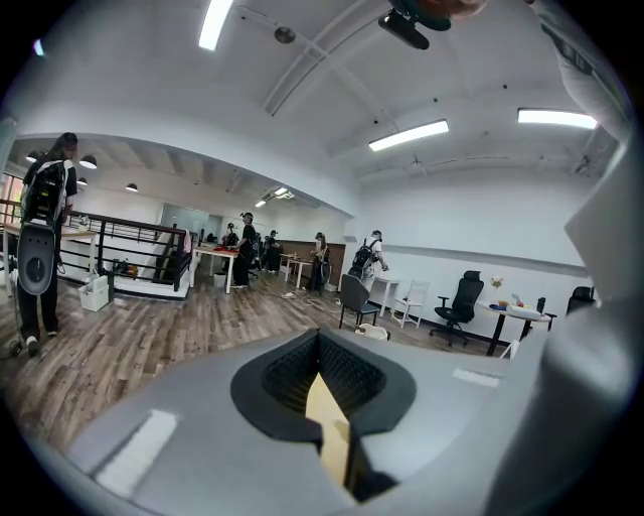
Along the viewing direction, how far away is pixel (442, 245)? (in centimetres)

Estimated at 254.6 cm.

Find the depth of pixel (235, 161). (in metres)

Its depth is about 2.081 m.

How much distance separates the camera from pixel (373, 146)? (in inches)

83.7 in or so.

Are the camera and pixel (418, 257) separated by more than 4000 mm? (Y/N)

N

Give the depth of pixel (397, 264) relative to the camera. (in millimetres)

The depth is 3296 mm.

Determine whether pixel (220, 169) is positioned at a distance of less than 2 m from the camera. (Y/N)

N

